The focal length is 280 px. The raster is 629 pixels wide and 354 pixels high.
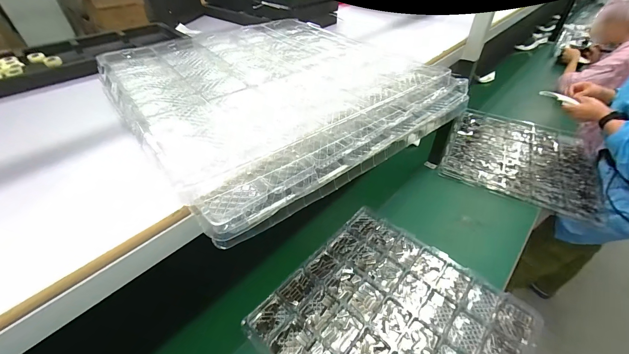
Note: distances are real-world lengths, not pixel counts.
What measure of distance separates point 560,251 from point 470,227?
640 millimetres

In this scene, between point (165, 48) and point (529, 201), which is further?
point (529, 201)

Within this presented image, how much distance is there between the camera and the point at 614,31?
1.476 metres

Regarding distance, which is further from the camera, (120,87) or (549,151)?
(549,151)

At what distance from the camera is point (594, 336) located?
1.381 meters

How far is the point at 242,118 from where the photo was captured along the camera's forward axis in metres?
0.430

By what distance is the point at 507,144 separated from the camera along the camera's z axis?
1.200 metres

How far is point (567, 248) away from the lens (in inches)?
47.96

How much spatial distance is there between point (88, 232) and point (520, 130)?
1.535 meters

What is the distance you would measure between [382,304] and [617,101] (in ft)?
3.712

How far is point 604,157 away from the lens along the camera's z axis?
1.035m

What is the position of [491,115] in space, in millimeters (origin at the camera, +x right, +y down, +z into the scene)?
(838, -289, 1346)

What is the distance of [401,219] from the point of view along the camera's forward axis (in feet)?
3.284

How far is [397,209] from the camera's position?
101.7 centimetres

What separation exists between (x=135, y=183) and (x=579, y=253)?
1.654 meters

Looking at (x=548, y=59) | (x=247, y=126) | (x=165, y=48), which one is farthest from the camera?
(x=548, y=59)

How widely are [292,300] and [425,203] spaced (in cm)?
59.3

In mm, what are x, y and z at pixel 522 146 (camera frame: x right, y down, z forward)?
(873, -128, 1190)

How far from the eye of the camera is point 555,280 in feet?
4.592

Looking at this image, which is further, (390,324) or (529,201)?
(529,201)

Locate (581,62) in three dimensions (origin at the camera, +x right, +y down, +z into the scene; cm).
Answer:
(152.5, -65.6, 162.2)

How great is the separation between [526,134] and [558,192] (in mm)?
356

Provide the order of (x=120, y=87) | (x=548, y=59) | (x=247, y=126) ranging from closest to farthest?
(x=247, y=126), (x=120, y=87), (x=548, y=59)
